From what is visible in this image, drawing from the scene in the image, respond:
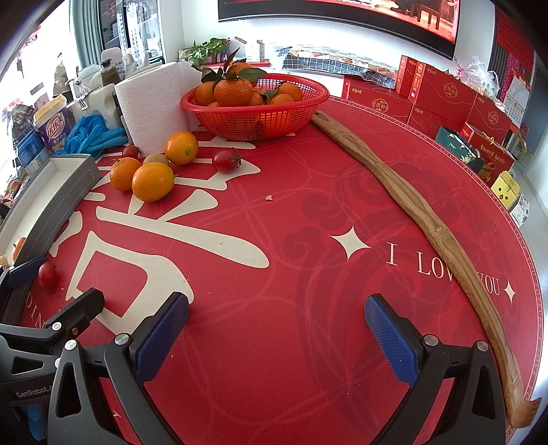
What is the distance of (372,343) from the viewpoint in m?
0.09

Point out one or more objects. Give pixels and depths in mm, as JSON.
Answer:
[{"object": "long wooden stick", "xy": [421, 219], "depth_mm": 127}]

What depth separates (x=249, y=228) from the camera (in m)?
0.13

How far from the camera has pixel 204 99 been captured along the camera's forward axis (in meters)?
0.18

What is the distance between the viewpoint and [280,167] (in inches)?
6.51

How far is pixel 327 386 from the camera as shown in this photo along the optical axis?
0.253 ft

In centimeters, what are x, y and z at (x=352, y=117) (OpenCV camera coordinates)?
(10.2, -15.7, 23.9)

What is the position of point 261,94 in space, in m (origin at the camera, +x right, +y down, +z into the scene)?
(-0.015, -0.147, 0.187)

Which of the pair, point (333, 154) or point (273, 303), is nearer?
point (273, 303)

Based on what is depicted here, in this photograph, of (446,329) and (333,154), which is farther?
(333,154)

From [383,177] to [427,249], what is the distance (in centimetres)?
6.9

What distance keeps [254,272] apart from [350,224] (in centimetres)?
6.9

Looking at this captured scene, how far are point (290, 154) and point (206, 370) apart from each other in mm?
172

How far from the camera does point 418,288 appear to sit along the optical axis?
0.343ft

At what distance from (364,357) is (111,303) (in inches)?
5.77

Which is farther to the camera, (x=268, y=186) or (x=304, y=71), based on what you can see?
(x=304, y=71)

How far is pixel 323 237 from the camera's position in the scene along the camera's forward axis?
12.6 centimetres

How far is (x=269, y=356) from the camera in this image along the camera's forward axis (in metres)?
0.09
